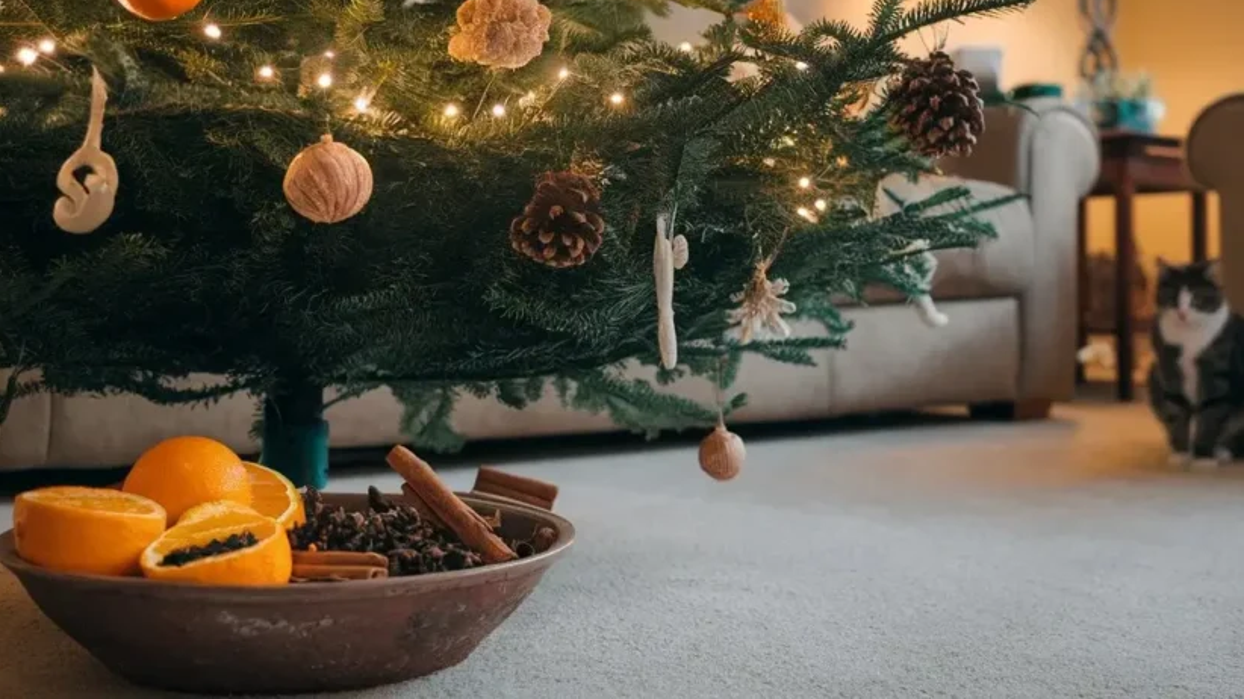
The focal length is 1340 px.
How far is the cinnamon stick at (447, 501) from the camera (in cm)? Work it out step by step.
Opposite edges: (391, 449), (504, 562)
Actual size ≈ 11.7 cm
Size in pixels = √((504 - 391)² + (562 - 449)²) = 160 px
Distance from the camera = focal length × actual size / size in pixels = 1340 × 11.7 / 160 = 98.0 cm
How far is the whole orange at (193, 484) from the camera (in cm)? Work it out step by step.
Opposite edges: (122, 485), (250, 485)
Actual size ≈ 9.0 cm
Size in pixels = 250 - 122 = 128 px
Distance from the camera = focal length × actual size / size in pixels = 1340 × 9.0 / 128 = 94.2 cm
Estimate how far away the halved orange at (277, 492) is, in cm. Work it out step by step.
Opposite edges: (242, 461), (302, 524)
Actual size ≈ 6.3 cm
Size in pixels = √((302 - 242)² + (524 - 461)²) = 87 px
Distance from the camera = focal length × actual size / size in pixels = 1340 × 6.3 / 87 = 97.0 cm
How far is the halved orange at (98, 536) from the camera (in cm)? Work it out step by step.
Opposite edges: (11, 516), (166, 527)
Actual size ≈ 9.7 cm
Size in pixels = √((166 - 11)² + (527 - 516)²) = 155 px
Distance from the camera = focal length × actual size / size in pixels = 1340 × 9.7 / 155 = 83.9 cm
